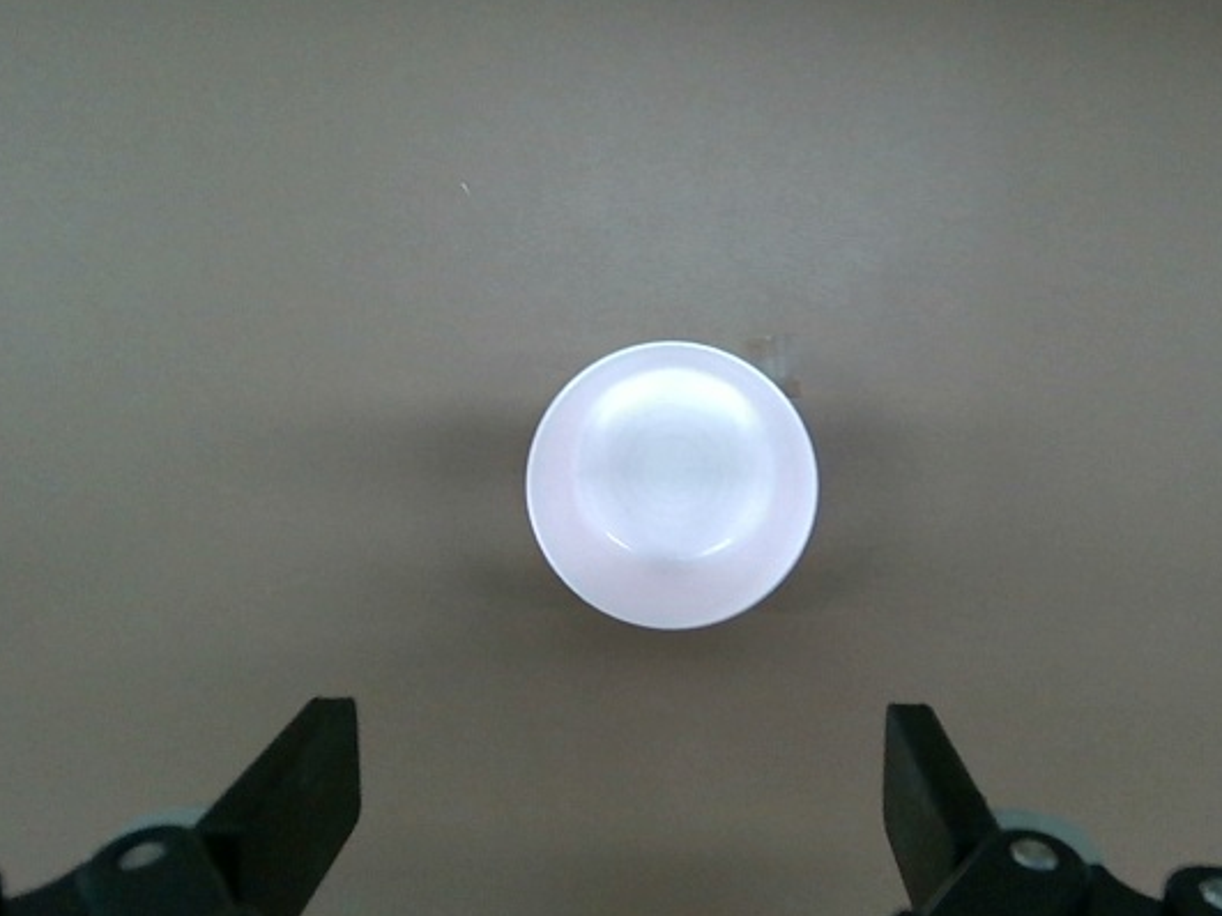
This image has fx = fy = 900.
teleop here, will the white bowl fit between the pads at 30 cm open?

yep

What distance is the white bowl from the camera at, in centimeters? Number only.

41.3

